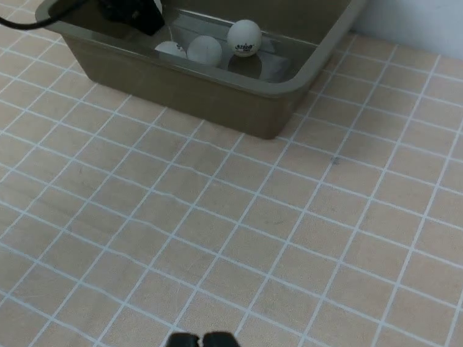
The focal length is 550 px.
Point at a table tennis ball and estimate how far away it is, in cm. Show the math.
Location: (245, 31)
Endpoints: (227, 38), (261, 38)
Size in pixels = 261 - 227 = 34 px
Actual size ≈ 3.8 cm
Depth = focal length · actual size / size in pixels = 550 · 3.8 / 34 = 61.5 cm
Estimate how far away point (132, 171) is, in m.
0.557
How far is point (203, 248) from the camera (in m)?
0.493
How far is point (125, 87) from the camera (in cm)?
61.7
